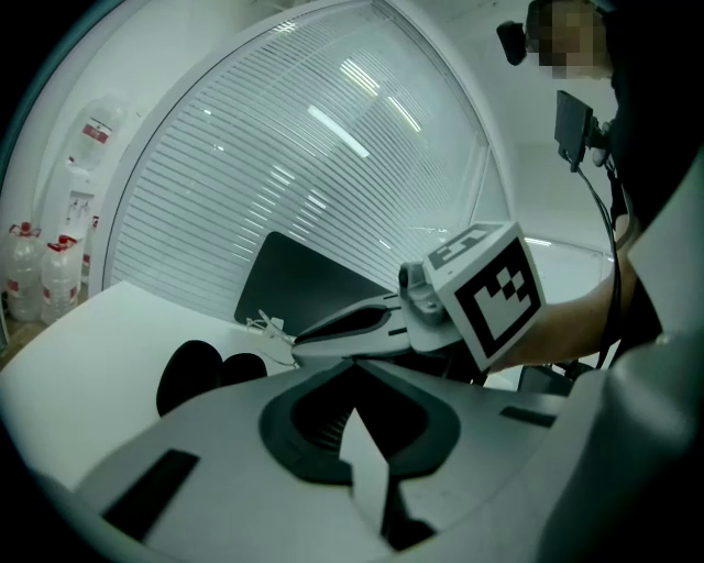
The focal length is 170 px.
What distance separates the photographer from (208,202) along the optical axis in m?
0.27

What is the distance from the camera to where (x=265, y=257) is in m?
0.33

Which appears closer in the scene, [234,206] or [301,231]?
[234,206]

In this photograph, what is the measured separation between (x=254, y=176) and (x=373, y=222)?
34.5 cm

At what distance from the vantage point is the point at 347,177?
16.19 inches

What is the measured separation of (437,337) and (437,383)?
0.03 metres

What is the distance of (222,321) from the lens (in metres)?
0.33

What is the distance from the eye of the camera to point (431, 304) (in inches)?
3.80

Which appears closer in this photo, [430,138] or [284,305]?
[284,305]

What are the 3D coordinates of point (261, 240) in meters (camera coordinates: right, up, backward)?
(-0.209, 0.095, -0.348)

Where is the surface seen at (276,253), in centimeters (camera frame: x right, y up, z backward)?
(-16.6, 6.2, -34.2)

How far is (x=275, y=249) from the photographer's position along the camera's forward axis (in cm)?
33.8

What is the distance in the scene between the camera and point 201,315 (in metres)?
0.30

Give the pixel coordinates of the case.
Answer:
(202, 372)

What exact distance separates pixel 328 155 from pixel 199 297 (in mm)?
471

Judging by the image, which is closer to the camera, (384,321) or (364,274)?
(384,321)

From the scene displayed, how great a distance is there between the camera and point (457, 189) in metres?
0.69

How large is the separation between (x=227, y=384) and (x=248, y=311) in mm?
192
